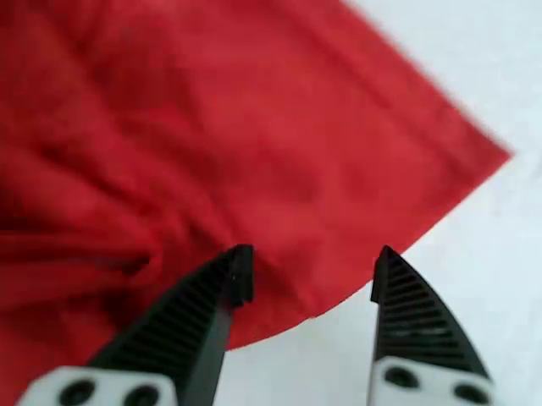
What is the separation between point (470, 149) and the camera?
133 mm

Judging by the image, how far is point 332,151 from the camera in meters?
0.15

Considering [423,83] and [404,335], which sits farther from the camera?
[423,83]

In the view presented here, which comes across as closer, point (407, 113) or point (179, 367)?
point (179, 367)

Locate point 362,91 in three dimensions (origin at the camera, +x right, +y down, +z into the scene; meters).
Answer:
(0.036, -0.038, 0.140)

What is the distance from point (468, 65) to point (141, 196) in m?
0.13

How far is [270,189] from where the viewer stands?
158 mm

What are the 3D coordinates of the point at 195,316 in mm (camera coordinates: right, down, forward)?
(-17, 30, 96)

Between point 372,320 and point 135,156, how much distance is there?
0.387ft

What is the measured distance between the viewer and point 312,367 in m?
0.17

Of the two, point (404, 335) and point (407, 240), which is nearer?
point (404, 335)

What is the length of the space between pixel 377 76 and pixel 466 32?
2.9 cm

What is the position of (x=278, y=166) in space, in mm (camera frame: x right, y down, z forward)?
(6, -13, 153)

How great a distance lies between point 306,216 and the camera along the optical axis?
15.6 cm

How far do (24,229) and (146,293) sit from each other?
0.191 ft

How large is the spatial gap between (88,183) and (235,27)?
8.6 cm

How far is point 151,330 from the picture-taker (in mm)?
90

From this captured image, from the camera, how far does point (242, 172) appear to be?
0.512 ft

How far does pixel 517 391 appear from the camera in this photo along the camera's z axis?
17.1cm

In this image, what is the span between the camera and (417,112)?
135 millimetres

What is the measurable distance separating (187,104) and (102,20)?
0.04 meters
